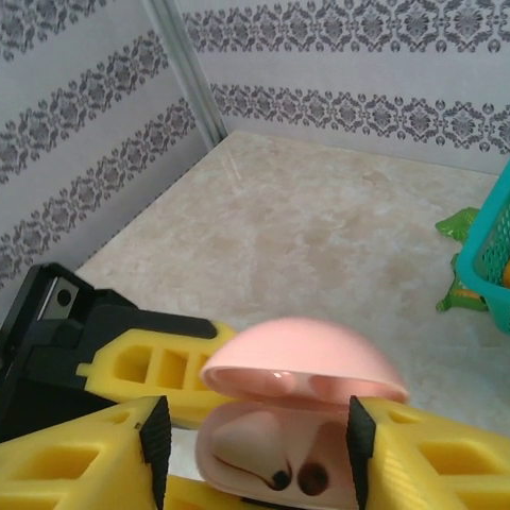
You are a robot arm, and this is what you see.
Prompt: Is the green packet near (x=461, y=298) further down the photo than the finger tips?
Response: No.

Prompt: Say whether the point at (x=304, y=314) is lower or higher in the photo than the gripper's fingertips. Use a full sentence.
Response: In the photo, the point at (x=304, y=314) appears higher than the gripper's fingertips.

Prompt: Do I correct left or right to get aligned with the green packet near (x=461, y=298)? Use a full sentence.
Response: The lateral correction needed for the green packet near (x=461, y=298) is to the right.

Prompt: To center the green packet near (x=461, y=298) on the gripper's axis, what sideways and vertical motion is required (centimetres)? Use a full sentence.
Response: The sideways and vertical offset from the gripper's axis to the green packet near (x=461, y=298) is 22.1 cm right and 16.0 cm down.

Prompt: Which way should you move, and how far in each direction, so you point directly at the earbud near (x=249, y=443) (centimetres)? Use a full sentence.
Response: Getting the TCP in line with the earbud near (x=249, y=443) takes 0.2 cm left and 0.6 cm down.

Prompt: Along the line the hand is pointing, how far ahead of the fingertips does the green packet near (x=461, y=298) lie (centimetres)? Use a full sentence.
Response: In the gripper's forward direction, the gap from the tips to the green packet near (x=461, y=298) measures 31.5 cm.

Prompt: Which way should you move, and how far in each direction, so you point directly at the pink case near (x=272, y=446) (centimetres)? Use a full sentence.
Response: Pointing the fingers straight at the pink case calls for a shift of 0.3 cm right and 0.6 cm down.

